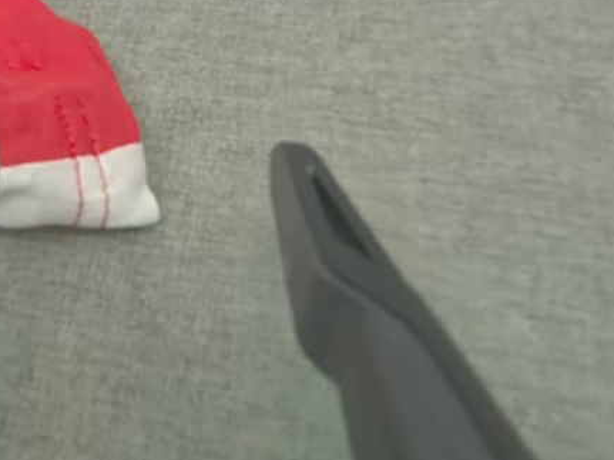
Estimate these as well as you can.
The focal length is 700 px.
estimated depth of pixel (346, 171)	140 mm.
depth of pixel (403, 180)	139 mm.
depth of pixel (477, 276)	132 mm.
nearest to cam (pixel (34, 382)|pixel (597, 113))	Pixel (34, 382).
